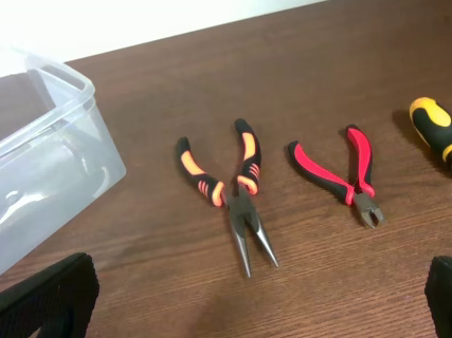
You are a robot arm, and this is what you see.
The screwdriver at column 436, row 126 has a depth from the camera of 28.6 cm.
Measured from the camera, the pliers at column 243, row 214 are 26.5 cm away.
The forward offset of the red-and-black handle at column 211, row 186 from the gripper's fingertips along the gripper's axis is 17.3 cm.
In the gripper's forward direction, the gap from the tips to the container at column 22, row 157 measures 14.0 cm.
To line the gripper up with the red-and-black handle at column 211, row 186, it needs to move 4.2 cm to the left.
